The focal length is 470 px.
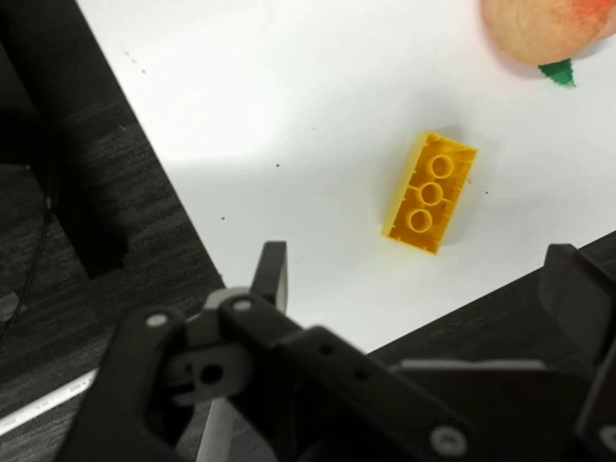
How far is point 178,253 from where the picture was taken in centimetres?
104.8

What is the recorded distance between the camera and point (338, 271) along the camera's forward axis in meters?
0.294

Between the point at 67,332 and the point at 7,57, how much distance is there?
1.919 ft

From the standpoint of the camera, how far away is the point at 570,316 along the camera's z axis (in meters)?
0.139

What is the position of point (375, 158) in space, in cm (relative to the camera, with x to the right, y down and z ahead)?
(4.1, -4.4, 28.8)

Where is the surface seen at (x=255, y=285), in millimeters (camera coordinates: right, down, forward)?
(-14, 15, 128)

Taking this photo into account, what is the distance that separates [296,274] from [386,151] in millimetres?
95

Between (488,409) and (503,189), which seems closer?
(488,409)

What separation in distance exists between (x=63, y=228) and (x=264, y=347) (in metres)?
1.033

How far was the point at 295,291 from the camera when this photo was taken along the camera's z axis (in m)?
0.295

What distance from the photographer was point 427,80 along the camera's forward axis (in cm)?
28.3

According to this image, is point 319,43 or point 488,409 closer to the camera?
point 488,409

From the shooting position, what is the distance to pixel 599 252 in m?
1.107

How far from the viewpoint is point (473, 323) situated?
1126 mm

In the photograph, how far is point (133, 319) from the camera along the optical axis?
0.107m

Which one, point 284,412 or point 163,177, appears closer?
point 284,412

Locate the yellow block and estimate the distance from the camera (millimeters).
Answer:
(430, 192), 275 millimeters

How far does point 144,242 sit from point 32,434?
1.650 ft
